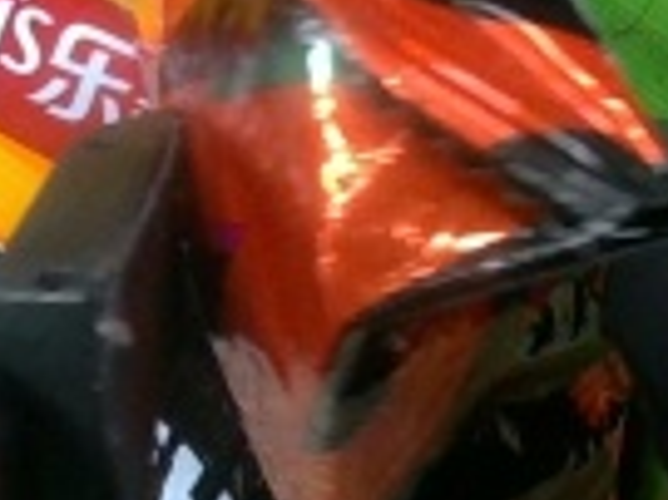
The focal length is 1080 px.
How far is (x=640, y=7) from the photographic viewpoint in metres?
0.125

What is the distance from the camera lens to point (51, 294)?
7.3cm

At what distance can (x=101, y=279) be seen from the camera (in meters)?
0.074

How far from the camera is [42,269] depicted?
75 millimetres

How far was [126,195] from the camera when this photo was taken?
0.282 feet

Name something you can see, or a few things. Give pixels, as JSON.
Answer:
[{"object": "chip bag", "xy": [235, 175]}]

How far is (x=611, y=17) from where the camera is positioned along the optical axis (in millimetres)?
129
